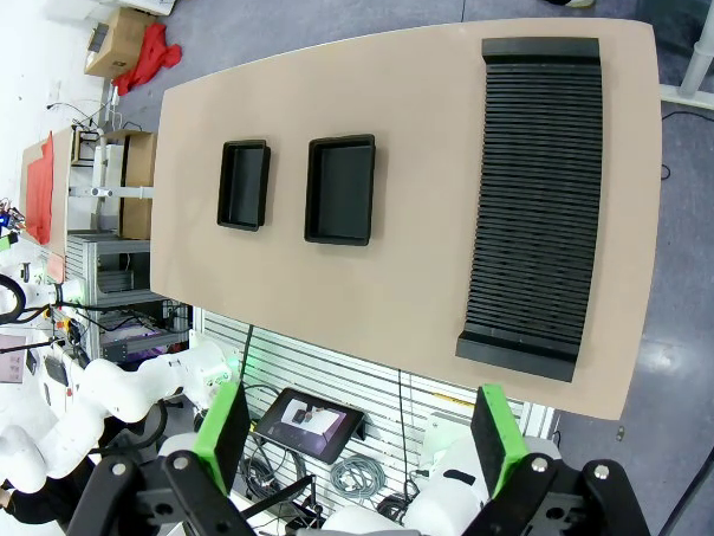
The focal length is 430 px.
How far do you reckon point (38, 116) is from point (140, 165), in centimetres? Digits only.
154

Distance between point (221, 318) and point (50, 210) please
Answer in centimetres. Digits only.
133

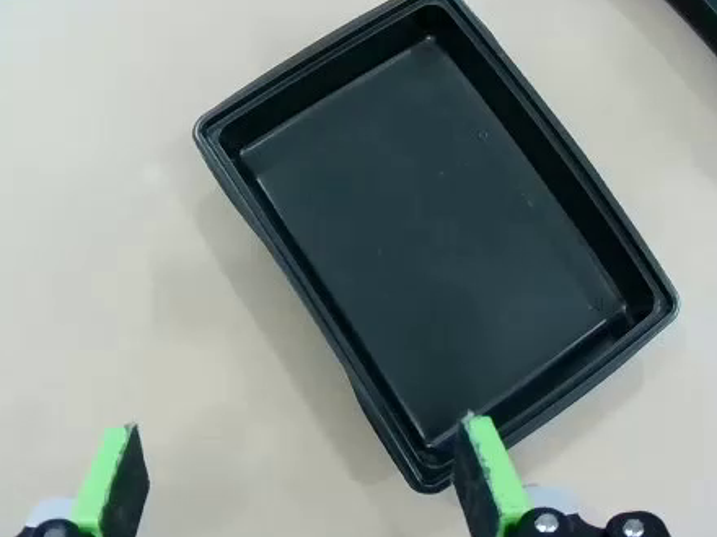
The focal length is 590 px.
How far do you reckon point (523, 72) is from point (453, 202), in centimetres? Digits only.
8

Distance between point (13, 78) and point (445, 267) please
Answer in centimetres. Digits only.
27

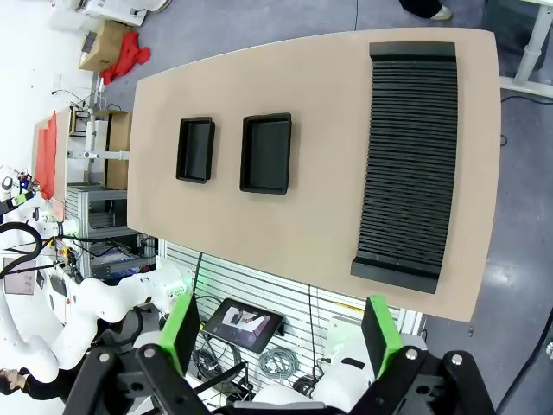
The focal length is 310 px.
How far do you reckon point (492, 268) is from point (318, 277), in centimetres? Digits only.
105

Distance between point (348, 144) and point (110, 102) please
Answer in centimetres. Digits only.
317

